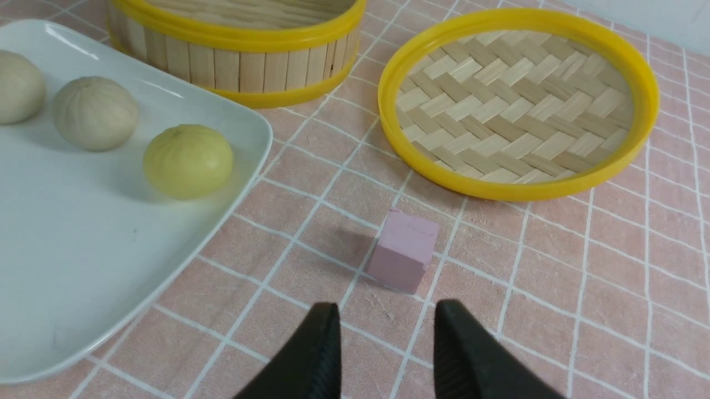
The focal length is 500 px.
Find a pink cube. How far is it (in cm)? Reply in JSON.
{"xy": [402, 254], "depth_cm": 30.3}
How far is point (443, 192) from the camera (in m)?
0.394
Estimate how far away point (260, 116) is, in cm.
36.7
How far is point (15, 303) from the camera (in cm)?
26.8
